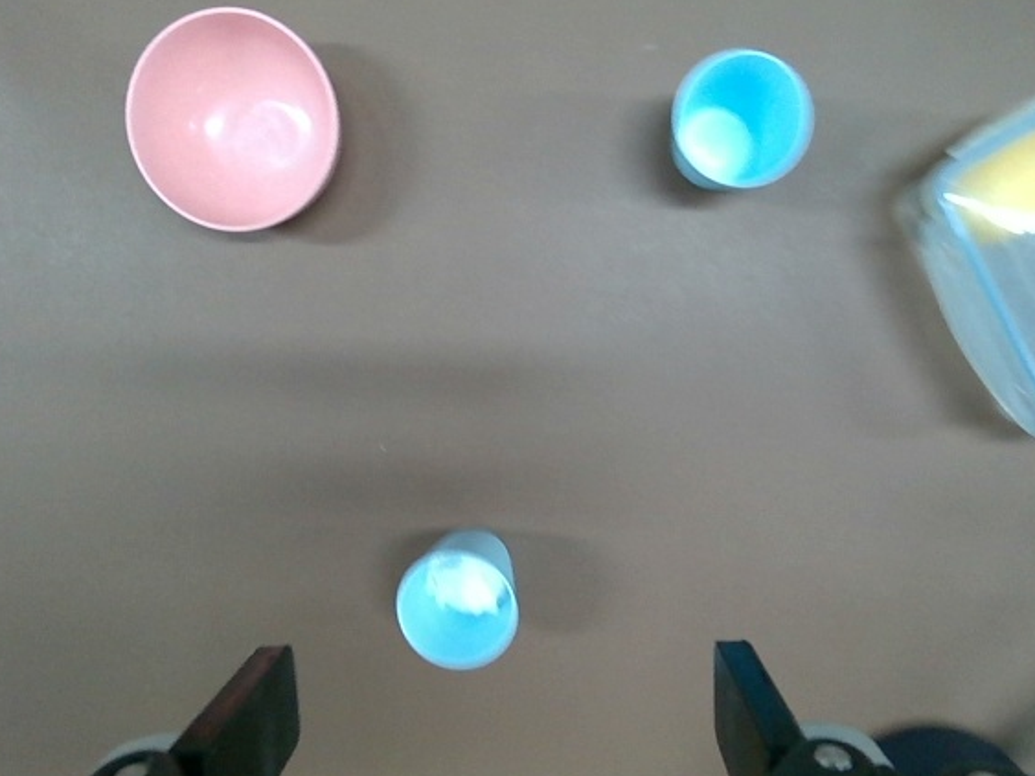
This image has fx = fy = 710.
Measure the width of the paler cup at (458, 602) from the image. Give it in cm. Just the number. 8
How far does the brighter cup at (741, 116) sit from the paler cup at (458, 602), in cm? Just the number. 39
